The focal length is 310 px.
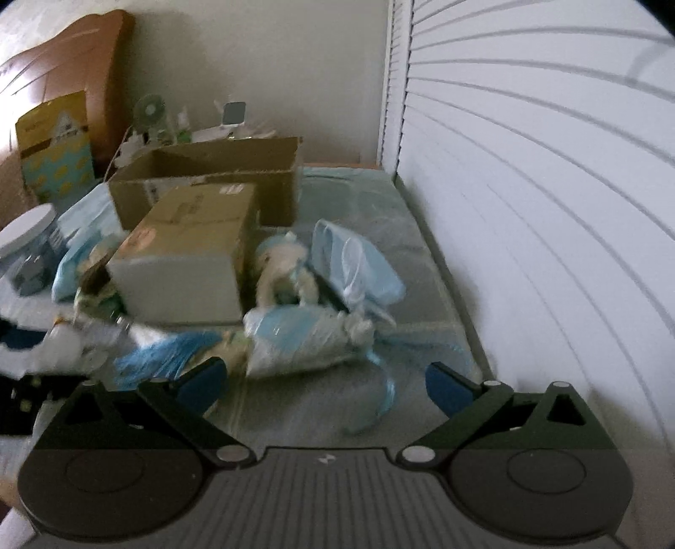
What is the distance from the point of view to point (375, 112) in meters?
0.884

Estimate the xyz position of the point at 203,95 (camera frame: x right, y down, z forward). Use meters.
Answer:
(-0.416, -0.654, 0.850)

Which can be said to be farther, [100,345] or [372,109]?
[372,109]

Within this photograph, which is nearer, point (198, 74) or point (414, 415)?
point (414, 415)

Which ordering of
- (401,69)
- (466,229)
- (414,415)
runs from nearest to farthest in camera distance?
(414,415)
(466,229)
(401,69)

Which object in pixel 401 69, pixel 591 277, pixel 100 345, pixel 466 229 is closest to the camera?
pixel 591 277

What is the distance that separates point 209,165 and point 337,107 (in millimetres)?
670

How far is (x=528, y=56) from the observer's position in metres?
0.127

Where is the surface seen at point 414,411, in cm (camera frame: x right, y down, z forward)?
(5.1, 7.0, 16.9)

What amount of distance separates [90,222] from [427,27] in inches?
21.78

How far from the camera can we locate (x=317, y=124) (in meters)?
0.935

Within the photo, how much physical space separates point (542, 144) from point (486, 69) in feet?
0.347

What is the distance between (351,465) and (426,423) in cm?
12.8

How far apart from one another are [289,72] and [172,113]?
430 millimetres

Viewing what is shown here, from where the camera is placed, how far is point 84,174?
0.720m

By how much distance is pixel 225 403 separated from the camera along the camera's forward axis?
6.71 inches

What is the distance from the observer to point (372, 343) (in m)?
0.189

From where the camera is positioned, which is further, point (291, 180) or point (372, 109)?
point (372, 109)

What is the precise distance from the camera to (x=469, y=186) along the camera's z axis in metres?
0.246

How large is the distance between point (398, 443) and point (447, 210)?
0.236 metres

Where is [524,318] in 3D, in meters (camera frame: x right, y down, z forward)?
(0.121, 0.017, 0.166)

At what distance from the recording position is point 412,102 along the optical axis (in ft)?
1.348

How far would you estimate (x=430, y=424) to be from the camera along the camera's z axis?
161 mm
